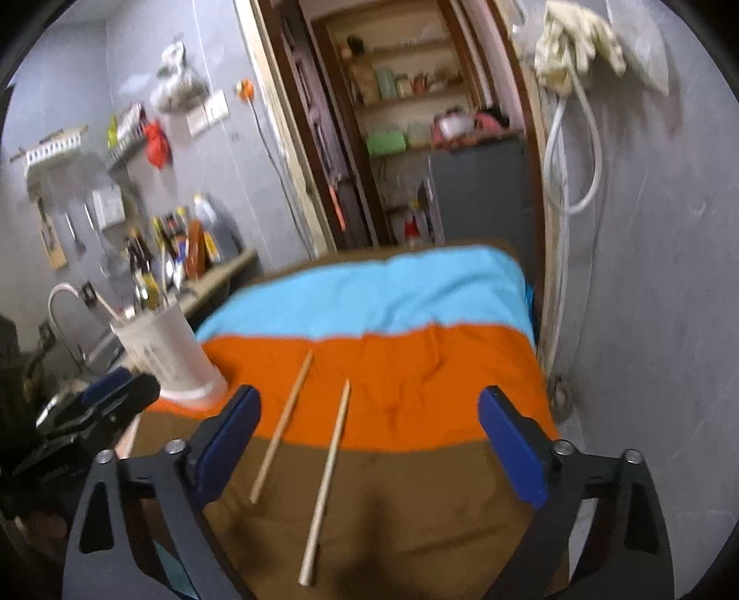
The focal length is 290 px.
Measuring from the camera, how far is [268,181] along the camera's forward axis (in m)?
0.754

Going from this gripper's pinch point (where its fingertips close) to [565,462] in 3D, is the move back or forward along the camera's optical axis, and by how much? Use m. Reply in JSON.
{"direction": "back", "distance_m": 0.074}

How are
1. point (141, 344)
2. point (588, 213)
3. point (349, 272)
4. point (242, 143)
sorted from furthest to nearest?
point (242, 143)
point (588, 213)
point (349, 272)
point (141, 344)

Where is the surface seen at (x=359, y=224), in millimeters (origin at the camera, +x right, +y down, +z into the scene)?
(-41, -455, 1490)

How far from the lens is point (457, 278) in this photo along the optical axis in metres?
0.353

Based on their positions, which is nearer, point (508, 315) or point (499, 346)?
point (499, 346)

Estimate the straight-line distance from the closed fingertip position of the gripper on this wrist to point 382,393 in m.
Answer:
0.134

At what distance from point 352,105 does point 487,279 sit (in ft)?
6.001

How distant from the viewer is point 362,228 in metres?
1.499

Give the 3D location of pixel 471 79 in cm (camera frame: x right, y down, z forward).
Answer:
(67.2, -146.5, 128.2)

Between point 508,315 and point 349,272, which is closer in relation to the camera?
point 508,315

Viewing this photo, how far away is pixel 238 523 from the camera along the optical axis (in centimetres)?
15.4

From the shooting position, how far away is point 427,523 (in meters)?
0.138

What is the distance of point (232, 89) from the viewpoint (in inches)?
23.09

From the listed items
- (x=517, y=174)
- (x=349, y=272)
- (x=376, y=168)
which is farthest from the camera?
(x=376, y=168)

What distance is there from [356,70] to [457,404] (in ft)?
6.908

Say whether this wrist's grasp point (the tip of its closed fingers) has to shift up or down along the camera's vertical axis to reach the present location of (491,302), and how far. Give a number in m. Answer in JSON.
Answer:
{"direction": "up", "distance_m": 0.043}

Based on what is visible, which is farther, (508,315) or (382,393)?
(508,315)

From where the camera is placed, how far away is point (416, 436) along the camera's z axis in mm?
205

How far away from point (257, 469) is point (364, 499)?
9.8cm

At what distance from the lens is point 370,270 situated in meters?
0.430

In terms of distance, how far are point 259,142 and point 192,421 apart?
29.69 inches

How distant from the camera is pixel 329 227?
0.869 meters

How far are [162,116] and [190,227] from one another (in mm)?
475

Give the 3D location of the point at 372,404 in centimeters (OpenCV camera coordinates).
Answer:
(0.6, 8.7, 24.7)

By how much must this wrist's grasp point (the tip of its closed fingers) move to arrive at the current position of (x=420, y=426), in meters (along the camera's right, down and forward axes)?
(0.042, 0.059, 0.084)

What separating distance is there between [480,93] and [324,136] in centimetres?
106.8
